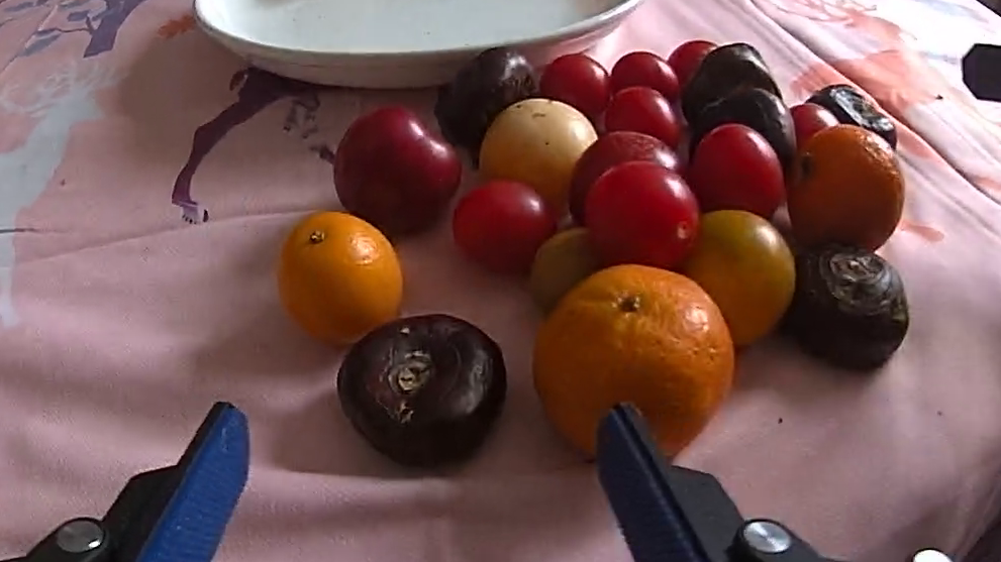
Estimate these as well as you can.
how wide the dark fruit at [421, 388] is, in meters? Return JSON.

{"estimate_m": 0.040}

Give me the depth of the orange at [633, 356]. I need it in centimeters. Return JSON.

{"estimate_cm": 12.1}

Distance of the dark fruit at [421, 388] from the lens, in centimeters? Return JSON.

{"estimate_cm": 14.5}

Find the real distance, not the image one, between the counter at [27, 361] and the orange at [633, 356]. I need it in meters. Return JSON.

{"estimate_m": 0.190}

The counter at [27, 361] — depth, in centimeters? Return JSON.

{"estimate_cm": 18.2}

